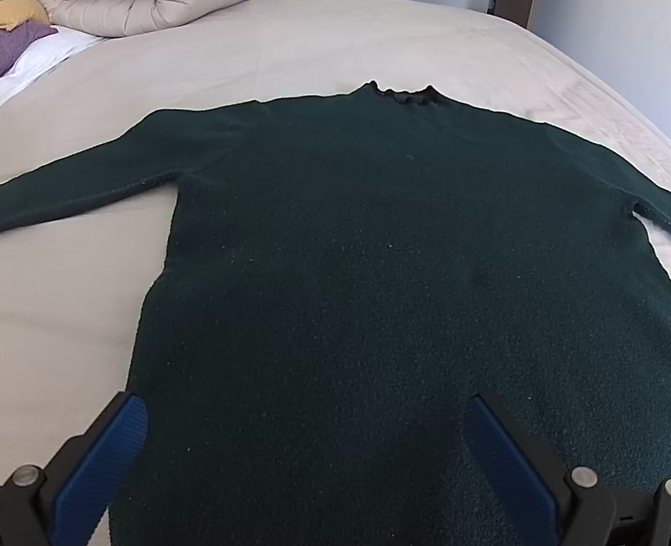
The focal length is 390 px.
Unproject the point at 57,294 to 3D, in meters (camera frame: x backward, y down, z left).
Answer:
(-0.236, 0.016, 0.213)

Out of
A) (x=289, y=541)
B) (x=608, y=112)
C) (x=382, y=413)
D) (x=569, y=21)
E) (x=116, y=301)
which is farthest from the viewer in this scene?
(x=569, y=21)

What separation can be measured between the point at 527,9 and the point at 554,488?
2408 mm

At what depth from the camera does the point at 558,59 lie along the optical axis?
78.6 centimetres

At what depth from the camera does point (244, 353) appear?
0.202 m

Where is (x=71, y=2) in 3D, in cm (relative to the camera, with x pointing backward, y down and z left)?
(-74.4, -86.0, 79.7)

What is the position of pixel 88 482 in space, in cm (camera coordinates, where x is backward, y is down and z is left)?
(-6.4, 4.9, 5.6)

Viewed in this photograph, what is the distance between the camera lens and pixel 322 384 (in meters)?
0.194

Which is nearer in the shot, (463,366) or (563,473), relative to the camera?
(563,473)

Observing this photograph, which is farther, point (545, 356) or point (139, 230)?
point (139, 230)

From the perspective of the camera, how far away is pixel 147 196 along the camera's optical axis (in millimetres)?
311

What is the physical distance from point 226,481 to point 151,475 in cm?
3.9

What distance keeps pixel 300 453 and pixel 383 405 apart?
0.049m

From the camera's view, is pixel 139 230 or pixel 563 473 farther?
pixel 139 230

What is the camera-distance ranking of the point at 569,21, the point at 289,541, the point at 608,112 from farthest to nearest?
the point at 569,21
the point at 608,112
the point at 289,541

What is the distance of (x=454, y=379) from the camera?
0.653ft

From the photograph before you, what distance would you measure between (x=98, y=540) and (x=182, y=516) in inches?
2.37

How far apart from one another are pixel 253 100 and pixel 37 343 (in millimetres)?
346

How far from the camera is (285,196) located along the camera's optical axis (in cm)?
29.4

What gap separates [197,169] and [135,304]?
0.141m

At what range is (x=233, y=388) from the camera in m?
0.188

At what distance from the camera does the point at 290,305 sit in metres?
0.225

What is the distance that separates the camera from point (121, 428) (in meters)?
0.086
